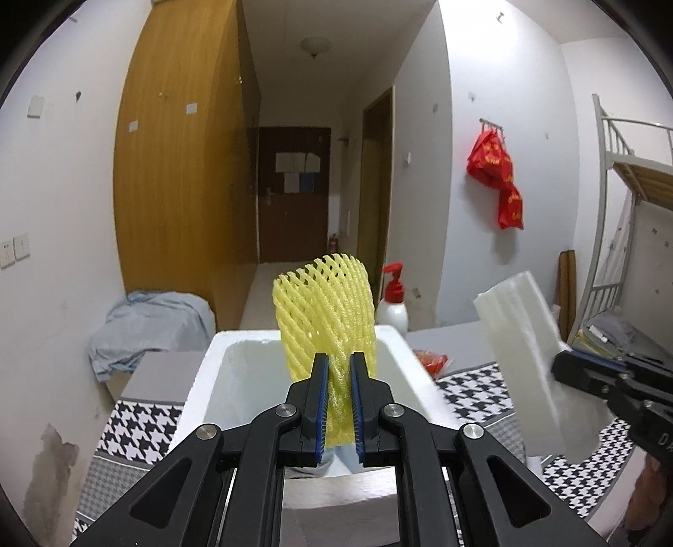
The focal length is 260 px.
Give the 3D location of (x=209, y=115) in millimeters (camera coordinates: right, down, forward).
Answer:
(-651, -892, 961)

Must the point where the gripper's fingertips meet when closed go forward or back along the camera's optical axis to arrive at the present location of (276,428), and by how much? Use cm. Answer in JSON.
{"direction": "back", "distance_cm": 6.0}

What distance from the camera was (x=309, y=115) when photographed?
311.4 cm

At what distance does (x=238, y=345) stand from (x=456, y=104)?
1562 millimetres

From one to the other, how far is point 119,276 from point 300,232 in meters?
2.868

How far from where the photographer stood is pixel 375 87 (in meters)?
1.984

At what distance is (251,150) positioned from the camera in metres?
2.571

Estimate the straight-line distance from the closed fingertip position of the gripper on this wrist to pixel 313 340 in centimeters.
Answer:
1.7

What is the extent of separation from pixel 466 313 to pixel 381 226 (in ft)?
4.050

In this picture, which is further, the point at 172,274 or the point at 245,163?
the point at 245,163

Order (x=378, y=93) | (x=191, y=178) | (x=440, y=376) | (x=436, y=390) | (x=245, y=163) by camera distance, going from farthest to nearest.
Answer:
(x=245, y=163), (x=378, y=93), (x=191, y=178), (x=440, y=376), (x=436, y=390)

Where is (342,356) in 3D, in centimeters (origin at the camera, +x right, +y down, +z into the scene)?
(0.2, 3.1, 12.6)

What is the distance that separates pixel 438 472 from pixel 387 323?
29.4 cm

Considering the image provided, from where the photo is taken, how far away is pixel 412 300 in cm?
177.4

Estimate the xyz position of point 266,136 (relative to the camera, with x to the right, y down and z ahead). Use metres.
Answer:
(-1.034, -2.229, 3.127)

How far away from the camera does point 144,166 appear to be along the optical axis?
940mm

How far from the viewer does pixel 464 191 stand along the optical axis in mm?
1244

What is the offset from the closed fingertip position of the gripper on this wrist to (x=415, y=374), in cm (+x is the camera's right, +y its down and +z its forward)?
(6.0, 2.9, 5.8)

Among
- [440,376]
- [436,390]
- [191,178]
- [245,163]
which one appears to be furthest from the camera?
[245,163]

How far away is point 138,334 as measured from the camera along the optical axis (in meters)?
0.882

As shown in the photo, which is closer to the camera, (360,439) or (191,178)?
(360,439)

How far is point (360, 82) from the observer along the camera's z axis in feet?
7.692

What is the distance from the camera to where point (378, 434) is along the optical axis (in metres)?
0.071

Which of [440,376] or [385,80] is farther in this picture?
[385,80]

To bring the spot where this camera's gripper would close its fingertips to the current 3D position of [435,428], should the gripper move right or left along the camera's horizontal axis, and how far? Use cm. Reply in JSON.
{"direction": "right", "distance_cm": 3.3}

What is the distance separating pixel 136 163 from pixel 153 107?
0.320 meters

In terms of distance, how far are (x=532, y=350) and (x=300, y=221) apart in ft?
12.454
